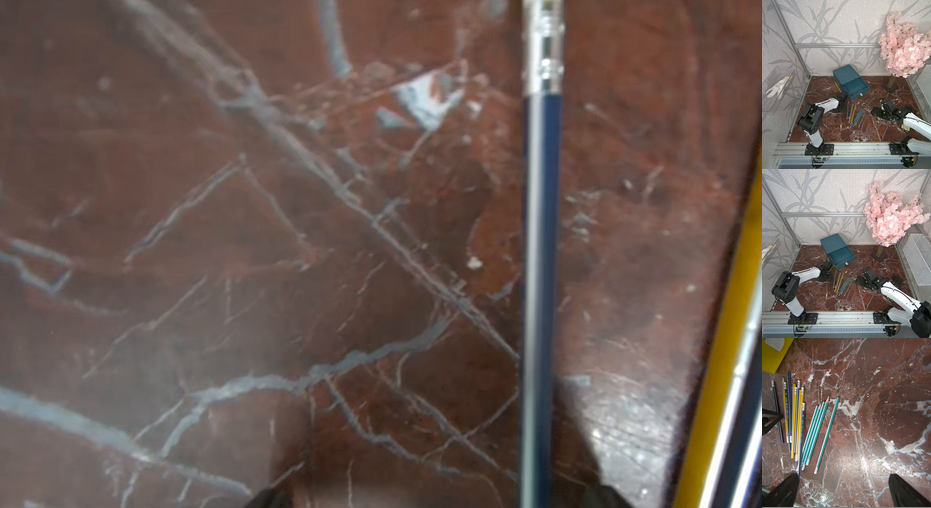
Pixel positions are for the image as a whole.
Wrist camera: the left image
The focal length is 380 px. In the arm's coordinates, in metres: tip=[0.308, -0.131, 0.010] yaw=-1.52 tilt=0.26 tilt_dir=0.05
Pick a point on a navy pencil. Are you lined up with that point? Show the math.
Navy pencil: pixel (540, 278)
Where the gripper would land: (435, 502)
Error right in the picture ≈ 0.023 m
Error up in the picture ≈ 0.055 m
Picture right, in the arm's axes = (cos(yaw), sin(yaw)) = (cos(-1.52), sin(-1.52)) = (0.051, -0.999)
Picture up, in the arm's axes = (-sin(yaw), cos(yaw)) = (0.999, 0.051)
Move = error right * picture right + error up * picture up = 0.023 * (0.051, -0.999) + 0.055 * (0.999, 0.051) = (0.056, -0.020) m
New position = tip + move = (0.308, -0.131) + (0.056, -0.020) = (0.364, -0.151) m
Distance to move = sqrt(0.056^2 + (-0.020)^2) = 0.059 m
Lined up (within 0.02 m)? 0.059 >= 0.02, so no
